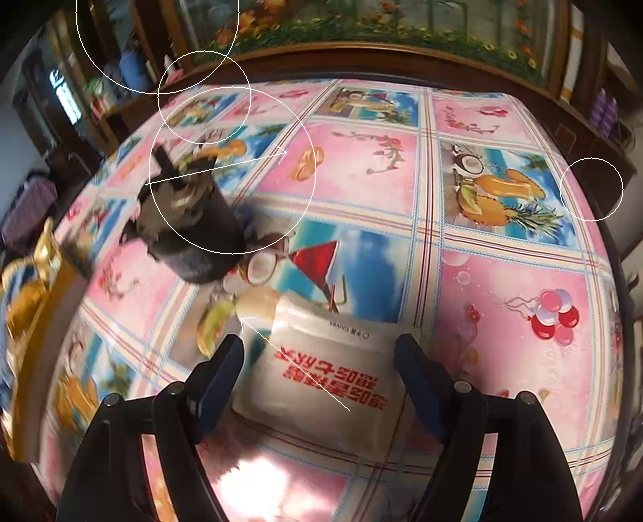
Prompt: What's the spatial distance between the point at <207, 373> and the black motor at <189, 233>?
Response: Around 7.2 centimetres.

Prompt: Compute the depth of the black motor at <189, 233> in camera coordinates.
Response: Around 11.6 centimetres.

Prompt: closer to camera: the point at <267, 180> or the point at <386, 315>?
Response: The point at <386, 315>.

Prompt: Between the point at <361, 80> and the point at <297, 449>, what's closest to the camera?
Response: The point at <297, 449>.

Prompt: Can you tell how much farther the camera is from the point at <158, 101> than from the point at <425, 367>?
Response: Around 83.1 centimetres.

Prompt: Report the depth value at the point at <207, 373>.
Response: Around 8.2 centimetres.

